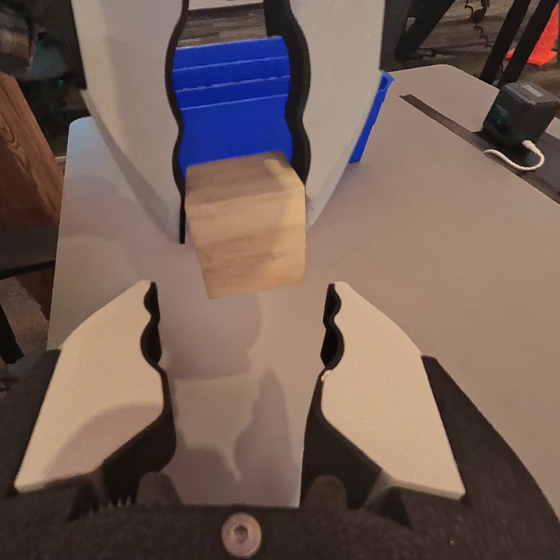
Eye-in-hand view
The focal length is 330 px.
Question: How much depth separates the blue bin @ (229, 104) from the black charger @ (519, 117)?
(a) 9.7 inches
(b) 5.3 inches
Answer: b

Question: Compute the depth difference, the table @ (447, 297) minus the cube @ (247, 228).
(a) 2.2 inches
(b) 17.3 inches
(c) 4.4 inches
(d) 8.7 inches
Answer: d

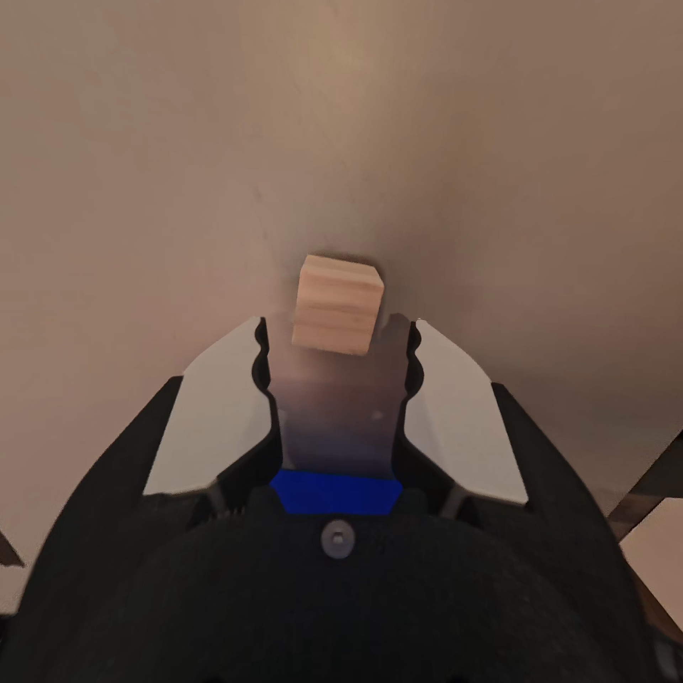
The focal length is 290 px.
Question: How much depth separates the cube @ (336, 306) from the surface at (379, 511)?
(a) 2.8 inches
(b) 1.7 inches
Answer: a

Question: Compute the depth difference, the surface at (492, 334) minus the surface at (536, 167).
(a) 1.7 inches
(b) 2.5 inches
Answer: a

